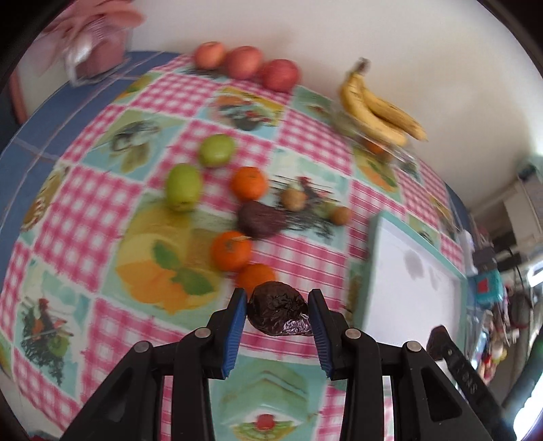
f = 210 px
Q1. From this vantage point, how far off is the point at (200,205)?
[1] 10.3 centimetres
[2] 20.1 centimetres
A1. [2]

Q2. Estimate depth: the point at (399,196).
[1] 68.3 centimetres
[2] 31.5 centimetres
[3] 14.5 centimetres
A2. [2]

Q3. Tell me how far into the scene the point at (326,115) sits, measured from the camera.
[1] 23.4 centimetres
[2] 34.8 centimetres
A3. [2]

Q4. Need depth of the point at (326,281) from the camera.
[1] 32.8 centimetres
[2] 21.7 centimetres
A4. [2]

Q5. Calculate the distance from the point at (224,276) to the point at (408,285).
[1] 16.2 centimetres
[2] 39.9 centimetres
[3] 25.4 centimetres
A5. [3]

